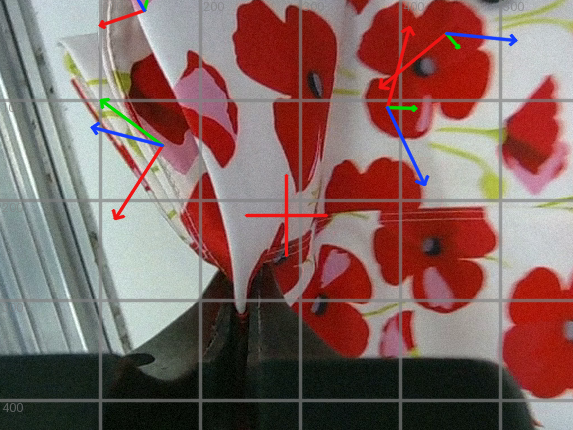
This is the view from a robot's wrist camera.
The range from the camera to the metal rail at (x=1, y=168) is 31.4 centimetres.
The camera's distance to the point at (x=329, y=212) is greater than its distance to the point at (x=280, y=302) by 13.1 centimetres.
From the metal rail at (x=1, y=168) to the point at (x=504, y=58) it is 32.8 centimetres.
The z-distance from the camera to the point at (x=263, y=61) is 14.2 centimetres.
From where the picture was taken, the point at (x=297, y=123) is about 15.3 centimetres away.
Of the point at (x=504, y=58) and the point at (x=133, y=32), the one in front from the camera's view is the point at (x=133, y=32).
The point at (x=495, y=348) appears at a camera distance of 22.2 centimetres.
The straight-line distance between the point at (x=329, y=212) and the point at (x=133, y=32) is 14.3 centimetres.
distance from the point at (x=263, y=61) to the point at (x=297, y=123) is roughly 2.3 centimetres
